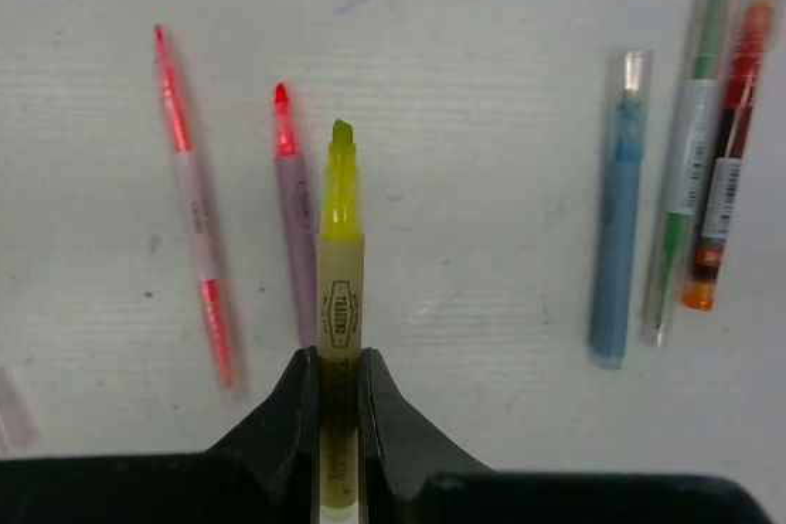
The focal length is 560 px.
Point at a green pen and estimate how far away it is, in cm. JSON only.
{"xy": [696, 114], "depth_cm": 20.0}
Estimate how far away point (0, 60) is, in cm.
20.4
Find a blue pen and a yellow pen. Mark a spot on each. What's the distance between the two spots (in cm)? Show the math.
Blue pen: pixel (626, 125), depth ≈ 20.0 cm
Yellow pen: pixel (340, 245), depth ≈ 12.5 cm
Offset across the image ≈ 11.3 cm
Depth offset = 20.0 - 12.5 = 7.5 cm
Distance = √(offset across the image² + depth offset²) = √(11.3² + 7.5²) = 13.6 cm
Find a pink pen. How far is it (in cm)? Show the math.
Location: (189, 174)
Edges: (161, 26), (233, 387)
Apparent size = √((233 - 161)² + (387 - 26)²) = 368 px
True size ≈ 14.0 cm
Depth = focal length × true size / apparent size = 560 × 14.0 / 368 = 21.3 cm
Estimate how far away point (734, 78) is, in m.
0.198
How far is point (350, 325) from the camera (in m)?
0.131
